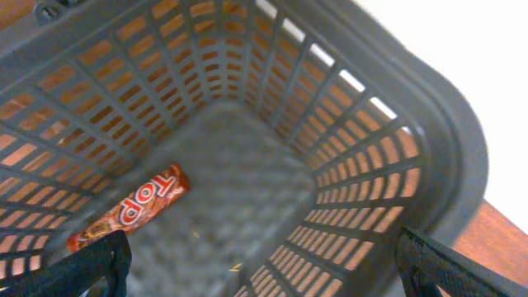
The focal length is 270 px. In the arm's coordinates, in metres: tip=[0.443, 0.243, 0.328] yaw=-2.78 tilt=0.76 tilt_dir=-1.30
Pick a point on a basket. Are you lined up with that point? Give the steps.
Basket: pixel (265, 91)
Spot straight below the gripper: (245, 234)
Error right in the picture ≈ 0.018 m
Error up in the picture ≈ 0.180 m
Picture right, in the arm's axes = (cos(yaw), sin(yaw)) = (cos(-2.78), sin(-2.78)) = (-0.935, -0.354)
Picture up, in the arm's axes = (-sin(yaw), cos(yaw)) = (0.354, -0.935)
Move = error right * picture right + error up * picture up = 0.018 * (-0.935, -0.354) + 0.180 * (0.354, -0.935) = (0.047, -0.175) m
Target = tip + move = (0.443, 0.243) + (0.047, -0.175) = (0.490, 0.068) m
Length of the move = sqrt(0.047^2 + (-0.175)^2) = 0.181 m
Lined up (within 0.02 m)? 0.181 >= 0.02, so no
